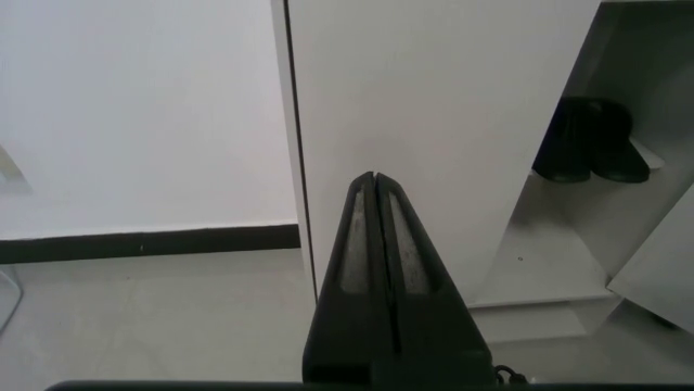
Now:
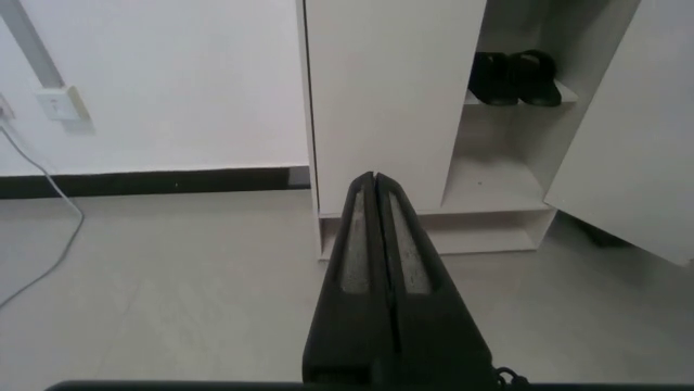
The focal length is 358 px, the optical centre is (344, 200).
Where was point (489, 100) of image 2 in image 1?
[550, 175]
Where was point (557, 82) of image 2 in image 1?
[634, 141]
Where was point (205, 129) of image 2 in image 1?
[172, 186]
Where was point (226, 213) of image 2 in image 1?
[201, 286]
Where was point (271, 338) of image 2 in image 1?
out of view
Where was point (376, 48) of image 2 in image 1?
[403, 125]
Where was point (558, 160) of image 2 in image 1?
[631, 240]
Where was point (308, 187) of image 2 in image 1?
[302, 247]
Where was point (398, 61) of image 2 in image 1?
[435, 141]
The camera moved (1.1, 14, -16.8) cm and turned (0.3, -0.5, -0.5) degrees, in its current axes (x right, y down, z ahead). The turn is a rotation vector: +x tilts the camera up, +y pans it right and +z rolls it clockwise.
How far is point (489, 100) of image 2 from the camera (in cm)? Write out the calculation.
Match in image 1: (550, 175)
Lens distortion: small
Corrected for the turn = (550, 175) rotated by (-0.3, 0.5, 0.5) degrees = (554, 179)
Disparity in y = 179 - 100 = 79 px
Pixels from centre = 179 - 200 = -21 px
Depth = (focal length · move down - pixels from centre · move ahead) / disparity = (358 · 14 - (-21) · (-16.8)) / 79 = (5012 - 352.8) / 79 = 4659.2 / 79 = 59.0 cm
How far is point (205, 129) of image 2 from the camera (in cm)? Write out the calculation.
Match in image 1: (172, 186)
Lens distortion: small
Corrected for the turn = (172, 186) rotated by (-0.3, 0.5, 0.5) degrees = (176, 186)
Disparity in y = 186 - 129 = 57 px
Pixels from centre = 186 - 200 = -14 px
Depth = (focal length · move down - pixels from centre · move ahead) / disparity = (358 · 14 - (-14) · (-16.8)) / 57 = (5012 - 235.2) / 57 = 4776.8 / 57 = 83.8 cm
